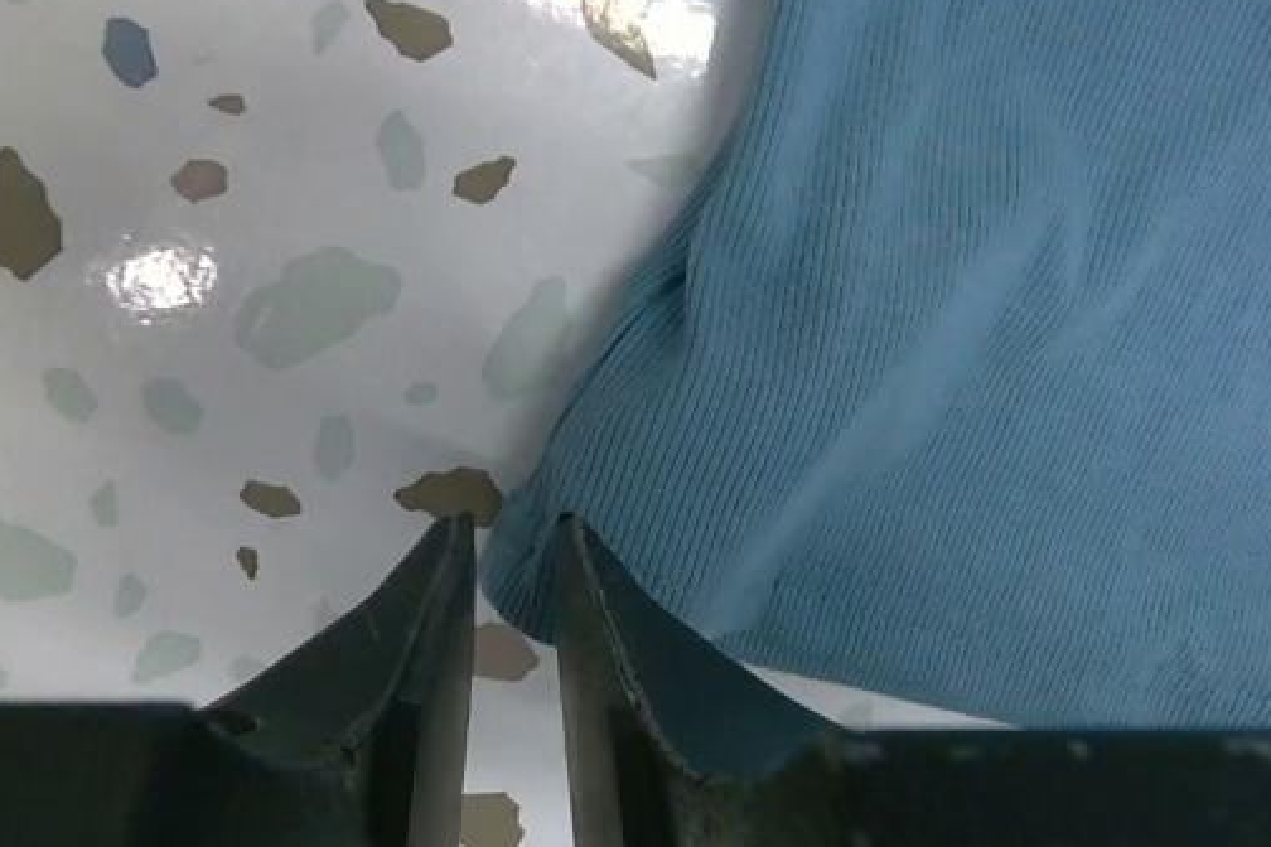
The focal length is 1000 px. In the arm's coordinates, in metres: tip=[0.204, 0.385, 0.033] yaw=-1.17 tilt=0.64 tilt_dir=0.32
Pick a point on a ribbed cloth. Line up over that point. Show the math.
Ribbed cloth: pixel (936, 419)
Where the gripper would land: (507, 504)
Gap right in the picture ≈ 0.075 m
Gap up in the picture ≈ 0.011 m
Picture right, in the arm's axes = (cos(yaw), sin(yaw)) = (cos(-1.17), sin(-1.17)) = (0.390, -0.921)
Picture up, in the arm's axes = (-sin(yaw), cos(yaw)) = (0.921, 0.390)
Move = gap right × picture right + gap up × picture up = 0.075 × (0.390, -0.921) + 0.011 × (0.921, 0.390) = (0.039, -0.065) m
Goal = tip + move = (0.204, 0.385) + (0.039, -0.065) = (0.243, 0.320) m
Length of the move = √(0.039² + (-0.065)²) = 0.076 m
Lined up before the move (within 0.02 m)? 0.076 ≥ 0.02, so no
